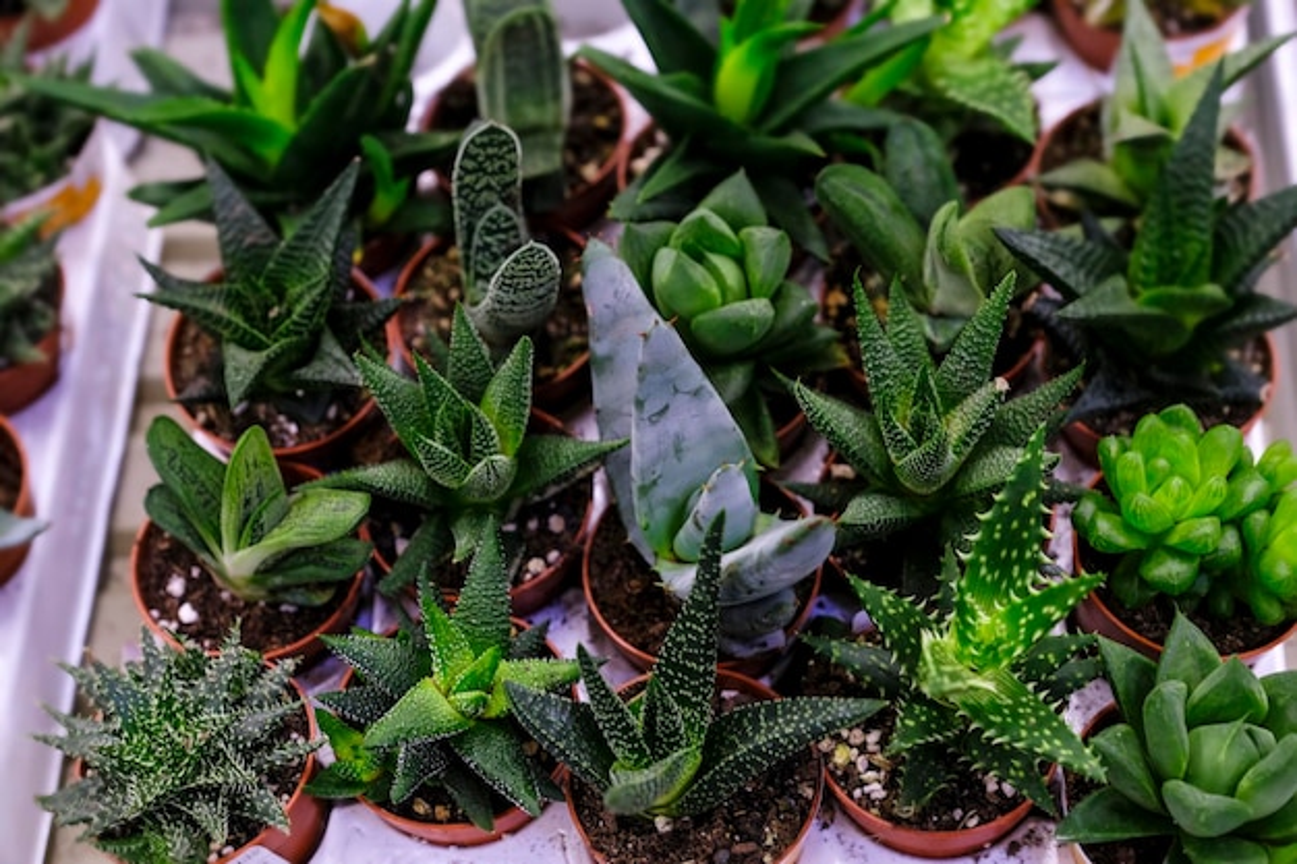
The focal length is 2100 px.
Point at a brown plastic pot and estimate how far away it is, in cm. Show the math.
Pixel: (272, 655)
Edge pixels: (131, 572), (359, 601)
Apparent size = sqrt((359 - 131)**2 + (601 - 572)**2) = 230 px
Real size ~ 5.5 cm
Depth = focal length * real size / apparent size = 2100 * 5.5 / 230 = 50.2 cm
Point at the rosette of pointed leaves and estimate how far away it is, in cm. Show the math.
Pixel: (686, 465)
Edge pixels: (587, 249), (782, 643)
Apparent size = sqrt((782 - 587)**2 + (643 - 249)**2) = 440 px
Real size ~ 9.5 cm
Depth = focal length * real size / apparent size = 2100 * 9.5 / 440 = 45.3 cm
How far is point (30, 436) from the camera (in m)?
0.57
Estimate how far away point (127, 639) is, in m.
0.55
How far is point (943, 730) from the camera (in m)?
0.44
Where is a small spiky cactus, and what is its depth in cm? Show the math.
Pixel: (981, 655)
Edge pixels: (923, 804), (1039, 432)
Apparent size = sqrt((1039 - 923)**2 + (804 - 432)**2) = 390 px
Real size ~ 8.1 cm
Depth = focal length * real size / apparent size = 2100 * 8.1 / 390 = 43.6 cm
